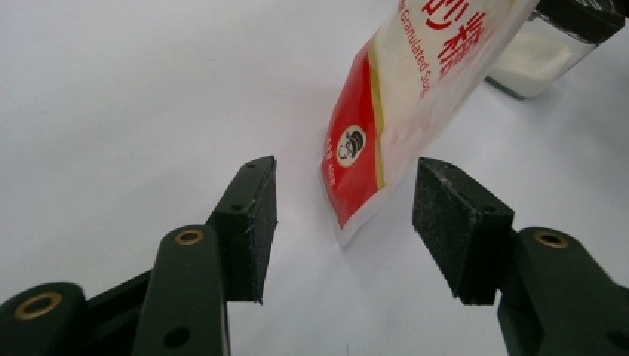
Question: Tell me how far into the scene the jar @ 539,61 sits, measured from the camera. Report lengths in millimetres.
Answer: Relative to the camera, the jar @ 539,61 sits at a depth of 262 mm.

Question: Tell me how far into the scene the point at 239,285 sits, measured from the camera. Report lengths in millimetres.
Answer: Relative to the camera, the point at 239,285 sits at a depth of 80 mm.

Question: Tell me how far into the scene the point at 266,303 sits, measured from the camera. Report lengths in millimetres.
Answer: Relative to the camera, the point at 266,303 sits at a depth of 159 mm.

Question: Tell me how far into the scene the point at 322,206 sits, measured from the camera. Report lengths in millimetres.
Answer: Relative to the camera, the point at 322,206 sits at a depth of 192 mm.

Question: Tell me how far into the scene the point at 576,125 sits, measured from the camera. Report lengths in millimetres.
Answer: Relative to the camera, the point at 576,125 sits at a depth of 300 mm.

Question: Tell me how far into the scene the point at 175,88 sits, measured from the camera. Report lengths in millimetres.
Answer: Relative to the camera, the point at 175,88 sits at a depth of 202 mm.

